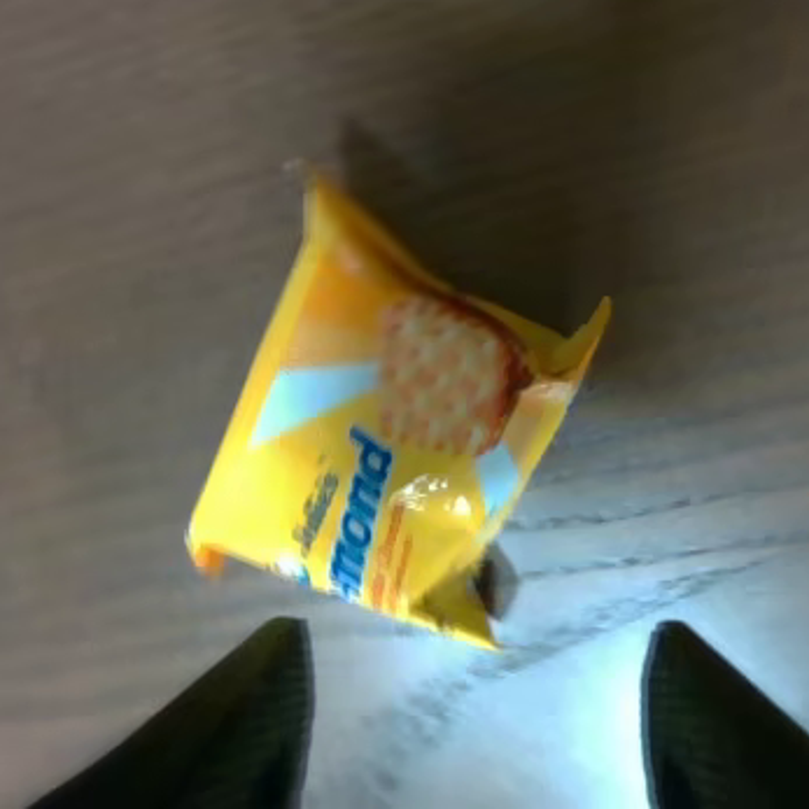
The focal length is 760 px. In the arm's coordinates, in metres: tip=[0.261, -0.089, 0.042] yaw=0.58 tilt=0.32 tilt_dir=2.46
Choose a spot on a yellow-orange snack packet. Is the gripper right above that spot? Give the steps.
Yellow-orange snack packet: pixel (411, 385)
Going straight down, the gripper lands at: (483, 565)
Error right in the image ≈ -0.011 m
Error up in the image ≈ 0.030 m
Image right, in the arm's axes = (cos(yaw), sin(yaw)) = (cos(0.58), sin(0.58)) = (0.836, 0.548)
Image up, in the arm's axes = (-sin(yaw), cos(yaw)) = (-0.548, 0.836)
Move = error right * image right + error up * image up = -0.011 * (0.836, 0.548) + 0.030 * (-0.548, 0.836) = (-0.026, 0.019) m
Goal = tip + move = (0.261, -0.089) + (-0.026, 0.019) = (0.235, -0.070) m
Distance to move = sqrt((-0.026)^2 + 0.019^2) = 0.032 m
Lined up (within 0.02 m)? 0.032 >= 0.02, so no
